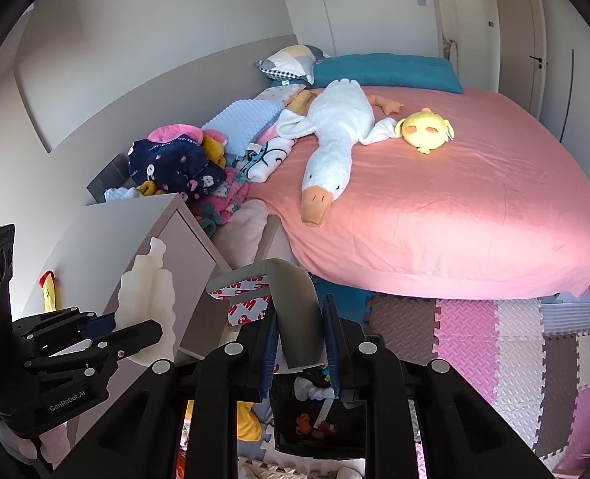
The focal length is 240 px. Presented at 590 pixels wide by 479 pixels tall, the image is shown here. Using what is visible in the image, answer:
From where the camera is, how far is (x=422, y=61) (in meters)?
1.170

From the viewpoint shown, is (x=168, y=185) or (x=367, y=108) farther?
(x=367, y=108)

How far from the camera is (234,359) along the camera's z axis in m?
0.071

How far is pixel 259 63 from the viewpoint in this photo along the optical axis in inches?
52.48

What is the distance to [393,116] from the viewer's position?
36.60 inches

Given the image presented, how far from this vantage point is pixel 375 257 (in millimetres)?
727

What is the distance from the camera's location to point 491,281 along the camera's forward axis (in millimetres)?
624

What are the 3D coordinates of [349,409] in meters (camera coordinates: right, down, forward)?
(0.176, 0.557, 0.630)

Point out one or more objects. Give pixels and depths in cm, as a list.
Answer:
- pink bed [478,215]: 53.4 cm
- black bin [321,418]: 62.9 cm
- grey corner guard [298,317]: 10.3 cm

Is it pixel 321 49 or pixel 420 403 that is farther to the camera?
pixel 321 49

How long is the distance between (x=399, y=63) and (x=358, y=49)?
3.536ft

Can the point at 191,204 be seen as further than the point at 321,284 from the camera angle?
No

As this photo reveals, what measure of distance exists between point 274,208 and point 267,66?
1263mm

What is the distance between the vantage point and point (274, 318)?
100 mm

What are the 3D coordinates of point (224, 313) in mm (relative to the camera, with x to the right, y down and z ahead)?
(-171, 177, 546)

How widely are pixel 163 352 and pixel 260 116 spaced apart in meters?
0.936

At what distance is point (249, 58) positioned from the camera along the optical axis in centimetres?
124.1

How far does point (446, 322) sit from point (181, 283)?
90.2 centimetres
